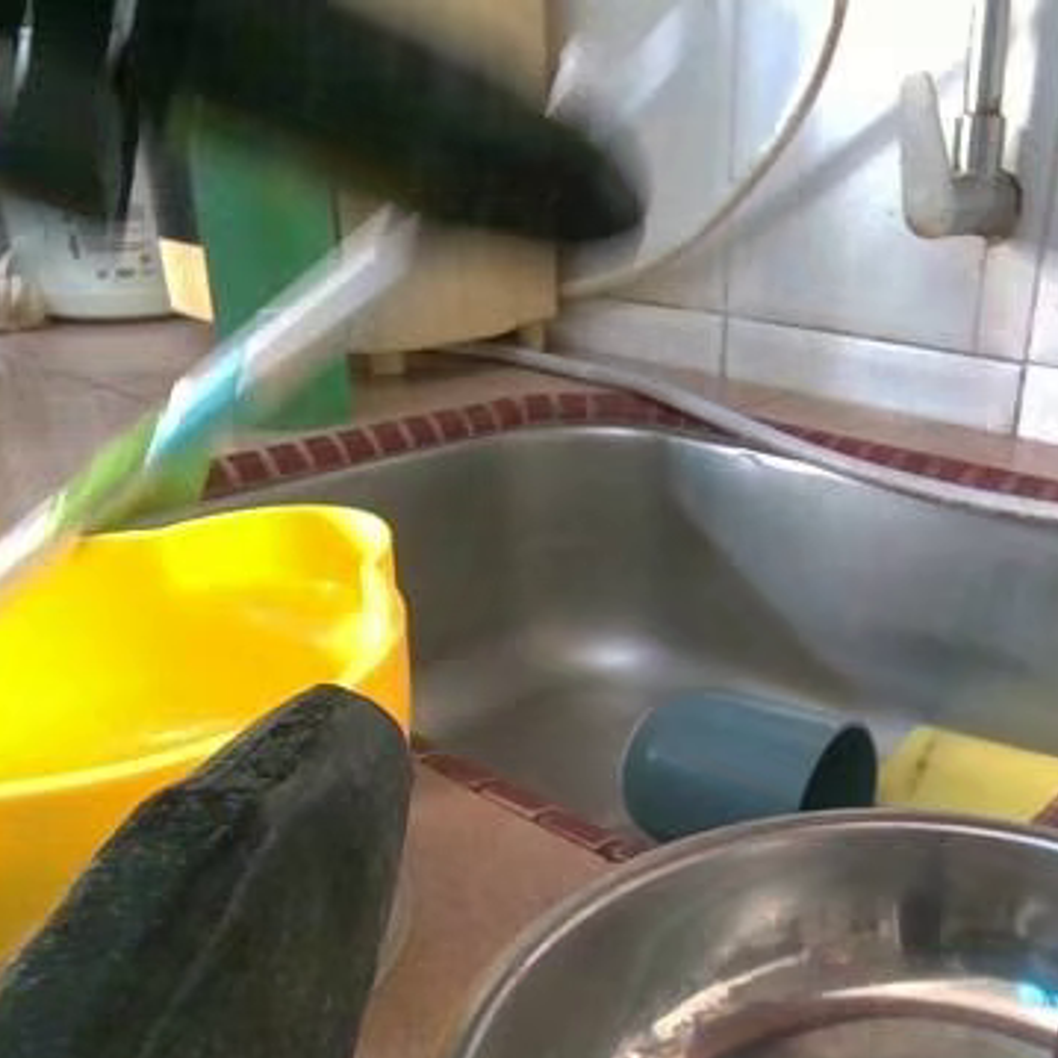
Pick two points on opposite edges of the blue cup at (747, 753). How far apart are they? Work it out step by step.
Physical size ≈ 10.6 cm
Endpoints: (623, 776), (866, 733)
Size in the image = √((866 − 623)² + (776 − 733)²) = 247 px
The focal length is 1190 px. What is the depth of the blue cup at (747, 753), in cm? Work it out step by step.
Distance from the camera = focal length × physical size ÷ size in the image = 1190 × 10.6 ÷ 247 = 51.1 cm
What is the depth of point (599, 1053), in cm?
18.4
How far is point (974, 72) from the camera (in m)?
0.528
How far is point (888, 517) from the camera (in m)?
0.559
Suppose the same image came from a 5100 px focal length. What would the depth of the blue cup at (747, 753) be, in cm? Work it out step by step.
Distance from the camera = focal length × physical size ÷ size in the image = 5100 × 10.6 ÷ 247 = 218.9 cm
